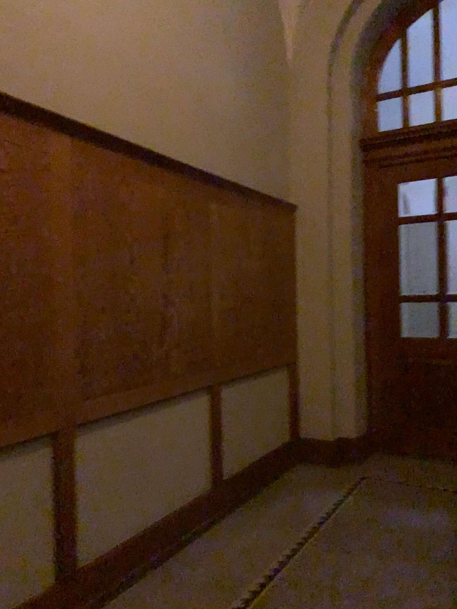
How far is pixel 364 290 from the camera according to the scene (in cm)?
466

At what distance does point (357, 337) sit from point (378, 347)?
8.2 inches

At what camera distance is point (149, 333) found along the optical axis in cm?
281

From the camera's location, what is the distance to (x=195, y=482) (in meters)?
3.21

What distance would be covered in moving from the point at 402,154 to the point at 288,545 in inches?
132

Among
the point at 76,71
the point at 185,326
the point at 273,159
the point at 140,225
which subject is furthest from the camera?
the point at 273,159

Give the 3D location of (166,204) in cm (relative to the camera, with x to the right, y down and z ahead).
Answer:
(-36, -55, 296)

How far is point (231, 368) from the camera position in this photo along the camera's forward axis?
11.9 ft

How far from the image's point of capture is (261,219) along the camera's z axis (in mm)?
4086

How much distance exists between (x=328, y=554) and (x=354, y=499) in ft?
2.68

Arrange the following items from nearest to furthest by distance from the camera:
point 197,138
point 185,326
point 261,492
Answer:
point 185,326
point 197,138
point 261,492

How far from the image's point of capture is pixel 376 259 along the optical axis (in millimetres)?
4645

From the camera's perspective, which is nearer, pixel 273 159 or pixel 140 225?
pixel 140 225

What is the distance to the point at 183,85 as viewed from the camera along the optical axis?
125 inches

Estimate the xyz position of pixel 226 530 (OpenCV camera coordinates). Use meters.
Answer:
(-0.01, 1.43, 3.12)

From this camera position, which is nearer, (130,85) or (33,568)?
(33,568)

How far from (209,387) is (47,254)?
1563 millimetres

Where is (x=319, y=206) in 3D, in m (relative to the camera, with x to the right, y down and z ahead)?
(0.80, -0.79, 4.42)

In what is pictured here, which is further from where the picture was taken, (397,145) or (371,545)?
(397,145)

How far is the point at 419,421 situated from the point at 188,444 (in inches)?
90.4

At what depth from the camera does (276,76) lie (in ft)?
14.2

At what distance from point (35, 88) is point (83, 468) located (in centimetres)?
174

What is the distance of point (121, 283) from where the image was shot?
8.52 feet
